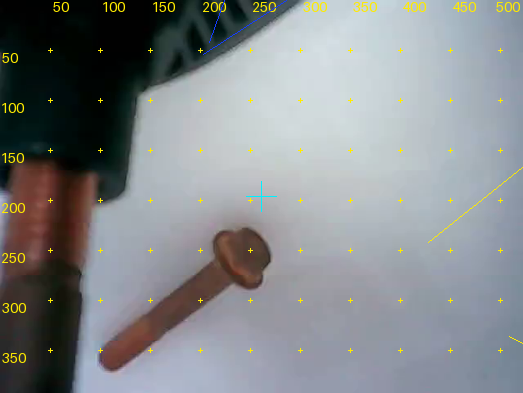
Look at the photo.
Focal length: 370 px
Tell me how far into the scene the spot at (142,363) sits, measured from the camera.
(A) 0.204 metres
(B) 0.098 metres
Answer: (A) 0.204 metres
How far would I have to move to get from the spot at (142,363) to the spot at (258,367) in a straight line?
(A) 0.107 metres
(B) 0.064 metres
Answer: (B) 0.064 metres
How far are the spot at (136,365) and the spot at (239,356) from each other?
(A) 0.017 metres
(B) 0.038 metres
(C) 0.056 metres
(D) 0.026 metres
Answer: (C) 0.056 metres
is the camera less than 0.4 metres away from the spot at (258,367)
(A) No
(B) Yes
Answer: (B) Yes
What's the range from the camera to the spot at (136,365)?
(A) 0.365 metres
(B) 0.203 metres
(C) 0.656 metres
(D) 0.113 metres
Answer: (B) 0.203 metres
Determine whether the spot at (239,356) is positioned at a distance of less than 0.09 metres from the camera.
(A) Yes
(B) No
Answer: (B) No
